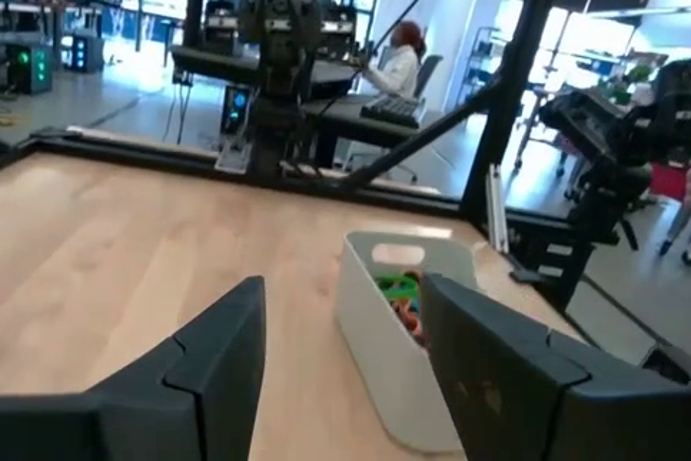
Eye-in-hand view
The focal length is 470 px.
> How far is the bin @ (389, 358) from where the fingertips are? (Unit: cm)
24.5 cm
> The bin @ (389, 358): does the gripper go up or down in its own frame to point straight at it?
down
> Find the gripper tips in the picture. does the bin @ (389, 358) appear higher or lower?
lower
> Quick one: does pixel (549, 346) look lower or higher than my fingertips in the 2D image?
lower
